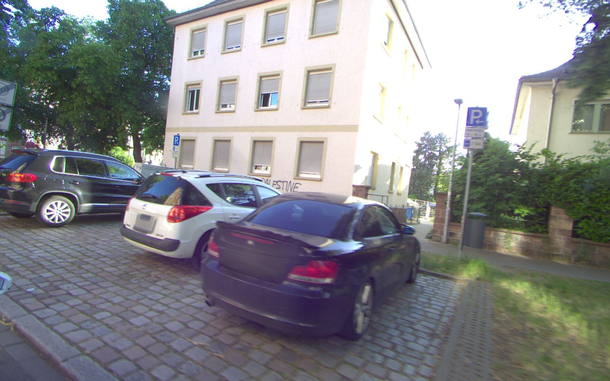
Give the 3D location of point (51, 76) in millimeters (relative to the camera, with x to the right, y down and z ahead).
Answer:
(-12561, -5798, 15474)

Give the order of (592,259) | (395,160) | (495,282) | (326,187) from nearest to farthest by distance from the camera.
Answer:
(495,282), (592,259), (326,187), (395,160)

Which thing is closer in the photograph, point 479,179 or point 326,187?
point 479,179

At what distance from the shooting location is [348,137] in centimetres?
1267

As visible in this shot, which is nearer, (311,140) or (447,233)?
(447,233)

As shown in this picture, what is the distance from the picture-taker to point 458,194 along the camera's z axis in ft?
35.9

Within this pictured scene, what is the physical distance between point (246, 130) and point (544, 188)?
1220cm

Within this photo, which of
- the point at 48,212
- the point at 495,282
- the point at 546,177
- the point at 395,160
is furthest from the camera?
the point at 395,160

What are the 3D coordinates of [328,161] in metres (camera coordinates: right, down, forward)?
(0.90, -1.52, 13.14)

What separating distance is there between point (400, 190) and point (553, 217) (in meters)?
9.99

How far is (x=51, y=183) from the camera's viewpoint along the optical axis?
6724 mm

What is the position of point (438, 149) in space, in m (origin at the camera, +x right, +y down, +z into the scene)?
(26.14, -9.34, 61.80)

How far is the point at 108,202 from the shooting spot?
7764 mm

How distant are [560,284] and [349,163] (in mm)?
7924

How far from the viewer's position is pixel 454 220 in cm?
1070

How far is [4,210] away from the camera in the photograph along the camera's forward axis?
21.1 ft

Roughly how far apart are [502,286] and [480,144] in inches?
115

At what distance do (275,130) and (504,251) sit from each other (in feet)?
33.2

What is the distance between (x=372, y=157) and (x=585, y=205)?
7736 mm

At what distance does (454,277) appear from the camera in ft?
19.2

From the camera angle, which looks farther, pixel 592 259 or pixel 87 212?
pixel 592 259

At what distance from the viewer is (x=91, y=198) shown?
7408mm

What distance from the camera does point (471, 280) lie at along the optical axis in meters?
5.77
